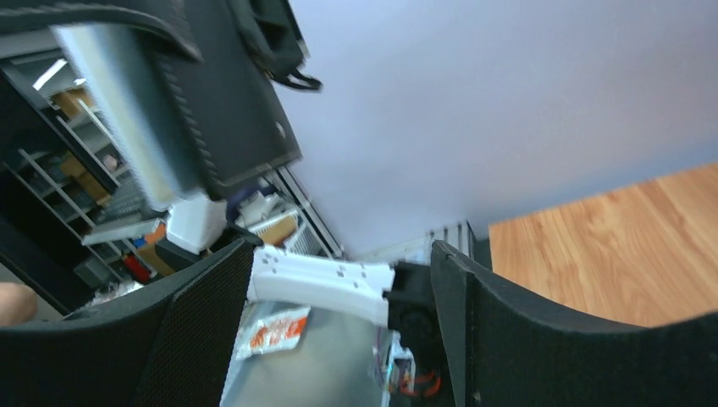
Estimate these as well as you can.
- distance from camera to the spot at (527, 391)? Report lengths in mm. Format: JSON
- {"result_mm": 67}
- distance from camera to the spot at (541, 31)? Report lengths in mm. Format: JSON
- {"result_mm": 539}
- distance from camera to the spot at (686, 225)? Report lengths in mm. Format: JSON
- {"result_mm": 477}
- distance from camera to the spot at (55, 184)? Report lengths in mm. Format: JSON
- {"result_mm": 3597}
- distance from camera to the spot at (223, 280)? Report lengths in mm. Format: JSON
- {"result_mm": 117}
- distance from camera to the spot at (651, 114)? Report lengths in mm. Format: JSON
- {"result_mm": 558}
